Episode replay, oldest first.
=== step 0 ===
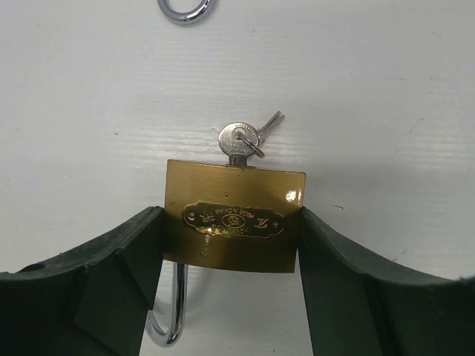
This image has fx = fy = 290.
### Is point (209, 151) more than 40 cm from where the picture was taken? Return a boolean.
False

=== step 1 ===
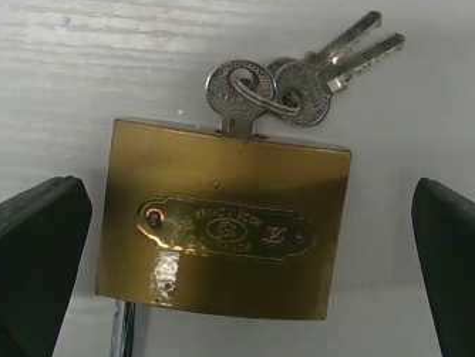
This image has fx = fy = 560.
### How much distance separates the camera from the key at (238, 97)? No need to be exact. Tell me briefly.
Roughly 16 cm.

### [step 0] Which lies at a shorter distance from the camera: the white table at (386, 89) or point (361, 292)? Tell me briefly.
Point (361, 292) is closer.

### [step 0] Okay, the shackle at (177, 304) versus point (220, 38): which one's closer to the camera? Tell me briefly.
It looks like the shackle at (177, 304) is nearer.

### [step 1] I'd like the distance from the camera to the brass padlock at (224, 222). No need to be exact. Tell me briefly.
Somewhere near 16 cm.

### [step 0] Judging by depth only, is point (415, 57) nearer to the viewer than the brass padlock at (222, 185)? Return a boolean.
False

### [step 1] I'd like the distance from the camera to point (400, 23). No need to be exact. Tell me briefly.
Roughly 16 cm.

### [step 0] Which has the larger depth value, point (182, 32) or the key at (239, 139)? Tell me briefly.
Point (182, 32), it's more distant.

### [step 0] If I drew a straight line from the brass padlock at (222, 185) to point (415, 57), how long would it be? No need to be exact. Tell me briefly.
Estimated: 15 cm.

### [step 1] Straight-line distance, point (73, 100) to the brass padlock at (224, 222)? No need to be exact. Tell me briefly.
6 cm

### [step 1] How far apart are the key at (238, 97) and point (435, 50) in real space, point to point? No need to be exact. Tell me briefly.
It's about 6 cm.

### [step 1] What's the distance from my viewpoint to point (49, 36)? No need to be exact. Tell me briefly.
16 cm or so.

